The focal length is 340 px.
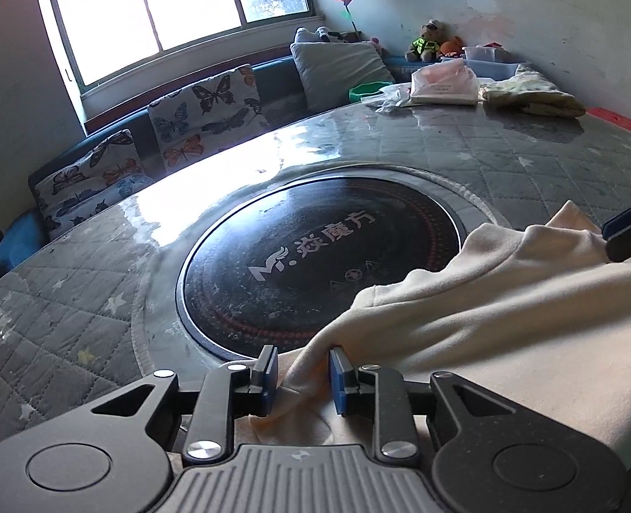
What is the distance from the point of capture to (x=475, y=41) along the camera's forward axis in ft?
4.84

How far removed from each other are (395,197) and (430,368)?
197mm

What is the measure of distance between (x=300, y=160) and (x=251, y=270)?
0.681ft

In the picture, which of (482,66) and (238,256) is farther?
(482,66)

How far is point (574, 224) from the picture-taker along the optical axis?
7.28 inches

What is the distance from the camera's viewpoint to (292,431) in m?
0.13

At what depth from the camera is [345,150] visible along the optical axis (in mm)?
415

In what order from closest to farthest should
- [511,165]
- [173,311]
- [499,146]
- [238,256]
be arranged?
[173,311], [238,256], [511,165], [499,146]

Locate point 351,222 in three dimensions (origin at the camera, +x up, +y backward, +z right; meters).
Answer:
(0.030, -0.288, 0.031)

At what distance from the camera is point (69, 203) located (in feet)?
4.31

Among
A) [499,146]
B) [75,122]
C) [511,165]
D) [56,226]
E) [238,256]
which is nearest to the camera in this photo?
[238,256]

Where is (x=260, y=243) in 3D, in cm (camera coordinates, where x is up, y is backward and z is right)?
(1.1, -29.1, -4.8)

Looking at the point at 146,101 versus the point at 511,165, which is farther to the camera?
the point at 146,101

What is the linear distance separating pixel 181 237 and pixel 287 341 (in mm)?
193

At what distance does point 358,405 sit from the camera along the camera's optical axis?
0.10 m

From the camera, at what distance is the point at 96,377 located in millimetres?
196

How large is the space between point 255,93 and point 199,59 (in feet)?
2.91

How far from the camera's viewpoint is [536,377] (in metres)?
0.12

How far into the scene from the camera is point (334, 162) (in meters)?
0.39

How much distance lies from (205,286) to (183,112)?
1.61 metres

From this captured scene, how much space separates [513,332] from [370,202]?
0.20 metres

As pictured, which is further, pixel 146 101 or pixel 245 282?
pixel 146 101

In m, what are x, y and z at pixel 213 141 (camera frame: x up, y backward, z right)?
(0.605, -1.615, -0.526)
